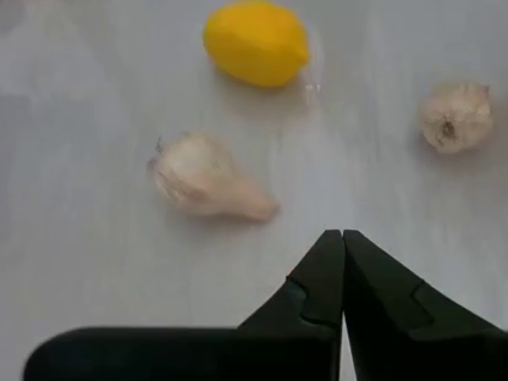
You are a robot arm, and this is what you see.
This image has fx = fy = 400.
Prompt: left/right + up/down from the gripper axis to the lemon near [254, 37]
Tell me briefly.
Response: Move 4.2 centimetres to the left and 5.0 centimetres up.

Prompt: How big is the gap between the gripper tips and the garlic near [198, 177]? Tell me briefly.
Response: The garlic near [198, 177] sits 10.4 centimetres from the gripper's fingertips.

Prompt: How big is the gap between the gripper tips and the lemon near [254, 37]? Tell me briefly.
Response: The lemon near [254, 37] sits 16.0 centimetres from the gripper's fingertips.

